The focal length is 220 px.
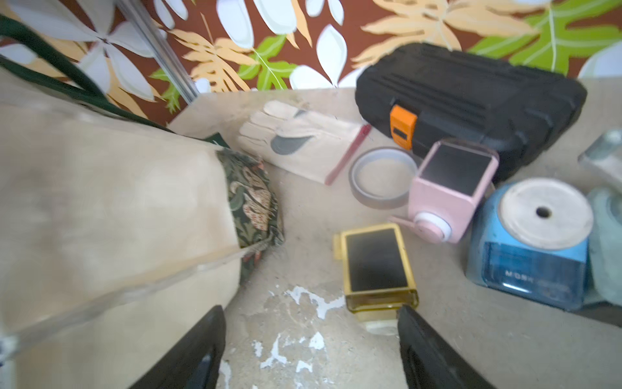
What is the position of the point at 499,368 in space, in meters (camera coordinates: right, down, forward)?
(0.149, 0.128, 0.171)

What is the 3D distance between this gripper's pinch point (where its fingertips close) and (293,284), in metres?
0.166

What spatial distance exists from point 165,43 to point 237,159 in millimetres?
559

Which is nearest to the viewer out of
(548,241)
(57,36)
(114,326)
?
(114,326)

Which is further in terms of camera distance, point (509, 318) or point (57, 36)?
point (57, 36)

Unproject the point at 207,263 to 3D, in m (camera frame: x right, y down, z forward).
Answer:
(-0.085, 0.054, 0.182)

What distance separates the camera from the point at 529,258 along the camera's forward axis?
0.504 ft

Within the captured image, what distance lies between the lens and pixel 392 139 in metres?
0.331

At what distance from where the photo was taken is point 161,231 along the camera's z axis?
0.524 feet

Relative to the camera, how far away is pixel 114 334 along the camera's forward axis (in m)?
0.125

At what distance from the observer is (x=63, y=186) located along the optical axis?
0.398ft

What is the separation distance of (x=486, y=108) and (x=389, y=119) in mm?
107

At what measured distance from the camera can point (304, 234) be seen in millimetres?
286

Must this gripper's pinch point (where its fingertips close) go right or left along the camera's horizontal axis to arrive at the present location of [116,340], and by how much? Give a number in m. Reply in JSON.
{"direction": "left", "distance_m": 0.112}

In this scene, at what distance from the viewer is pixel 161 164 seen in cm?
17.3

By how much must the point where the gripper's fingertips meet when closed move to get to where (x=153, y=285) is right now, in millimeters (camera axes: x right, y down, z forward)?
(-106, 7, 52)

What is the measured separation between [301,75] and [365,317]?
1.604 feet

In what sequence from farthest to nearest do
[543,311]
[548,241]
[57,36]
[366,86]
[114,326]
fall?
1. [57,36]
2. [366,86]
3. [543,311]
4. [548,241]
5. [114,326]

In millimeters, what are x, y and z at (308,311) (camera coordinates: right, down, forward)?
(-1, 116, 233)

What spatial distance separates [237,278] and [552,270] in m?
0.247

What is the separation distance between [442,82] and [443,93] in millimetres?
24

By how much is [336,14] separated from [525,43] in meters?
0.295

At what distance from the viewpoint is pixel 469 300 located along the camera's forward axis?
0.657 feet

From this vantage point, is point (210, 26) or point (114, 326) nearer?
point (114, 326)

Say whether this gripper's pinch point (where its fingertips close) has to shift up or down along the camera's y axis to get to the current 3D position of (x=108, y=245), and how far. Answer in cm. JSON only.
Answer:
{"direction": "up", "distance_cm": 2.2}

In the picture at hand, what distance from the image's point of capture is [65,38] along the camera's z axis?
447 mm

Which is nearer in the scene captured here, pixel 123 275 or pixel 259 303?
pixel 123 275
